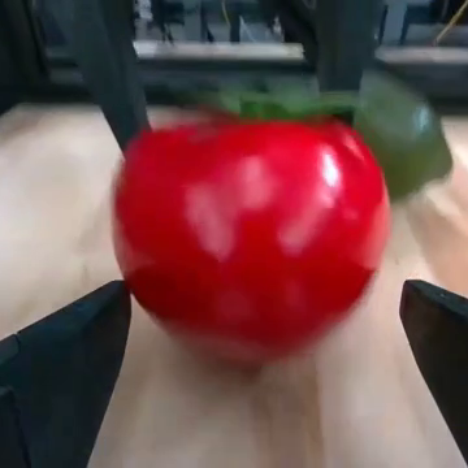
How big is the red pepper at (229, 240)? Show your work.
True size ≈ 6.1 cm
Endpoints: (114, 239), (384, 242)
Apparent size = sqrt((384 - 114)^2 + (242 - 239)^2) = 270 px
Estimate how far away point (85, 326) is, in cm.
7.9
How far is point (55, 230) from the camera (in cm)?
17.1
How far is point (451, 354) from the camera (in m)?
0.091
